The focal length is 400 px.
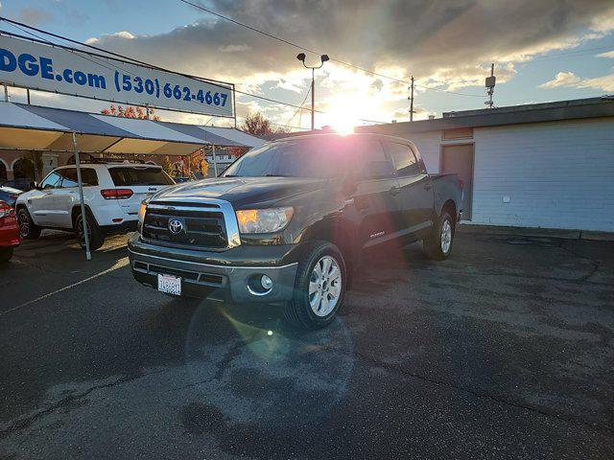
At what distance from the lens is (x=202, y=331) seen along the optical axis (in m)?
3.88

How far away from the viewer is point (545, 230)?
10680 millimetres

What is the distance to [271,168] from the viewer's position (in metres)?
4.71

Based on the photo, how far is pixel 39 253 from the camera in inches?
319

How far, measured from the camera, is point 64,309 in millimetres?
4621

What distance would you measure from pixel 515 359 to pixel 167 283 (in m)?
3.00

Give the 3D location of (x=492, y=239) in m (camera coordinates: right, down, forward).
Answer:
(4.47, 0.22, 9.59)

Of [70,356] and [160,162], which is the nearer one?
[70,356]

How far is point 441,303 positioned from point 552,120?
8.50 metres

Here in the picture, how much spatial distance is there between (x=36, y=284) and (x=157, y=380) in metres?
3.97

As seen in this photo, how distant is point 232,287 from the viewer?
3.22 m

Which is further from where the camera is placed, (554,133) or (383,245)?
(554,133)

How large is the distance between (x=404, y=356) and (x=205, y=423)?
1.67m

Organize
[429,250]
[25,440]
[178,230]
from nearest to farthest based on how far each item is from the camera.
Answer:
[25,440]
[178,230]
[429,250]

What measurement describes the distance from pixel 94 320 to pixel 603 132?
467 inches

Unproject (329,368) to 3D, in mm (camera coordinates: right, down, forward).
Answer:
(175, 1078, 3098)

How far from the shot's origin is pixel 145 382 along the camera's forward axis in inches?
115

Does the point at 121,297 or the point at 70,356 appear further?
the point at 121,297

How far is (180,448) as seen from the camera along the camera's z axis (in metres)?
2.22

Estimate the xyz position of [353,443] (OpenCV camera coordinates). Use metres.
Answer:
(0.26, 1.20, 2.24)

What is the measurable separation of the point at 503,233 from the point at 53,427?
34.9ft

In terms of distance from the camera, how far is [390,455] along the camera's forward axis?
2.14 metres

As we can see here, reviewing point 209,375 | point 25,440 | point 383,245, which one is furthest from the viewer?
point 383,245
